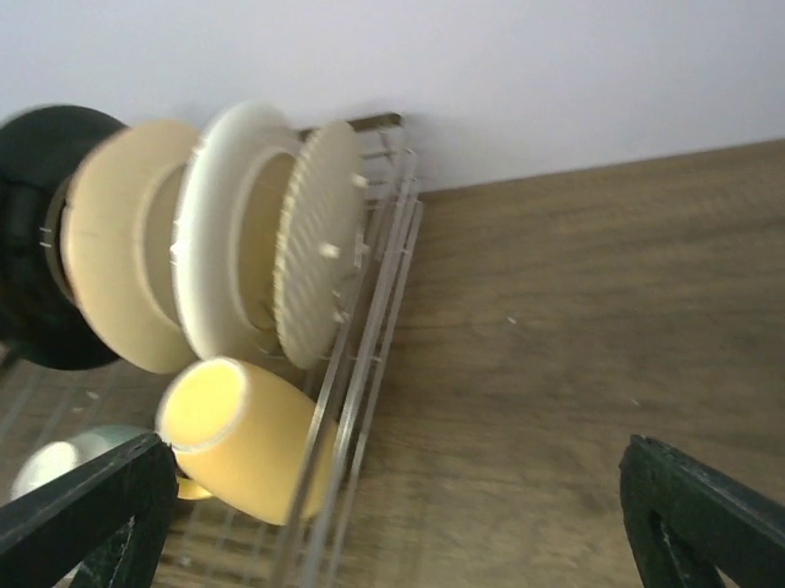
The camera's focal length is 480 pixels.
Compute the distance along the gripper's forward axis from the finger tips to the plate at [44, 141]. A rough figure will do. Don't use digits. eleven inches
how much to nudge the hand left or right for the plate at [44, 141]
A rough figure will do. Don't use digits. ten inches left
Side offset from my fingertips to the yellow mug at [233, 419]? A rough figure will do. Don't use digits. three inches left
In the direction the gripper is pointing, how far off is the yellow mug at [233, 419]? A rough figure will do. Don't use digits. five inches
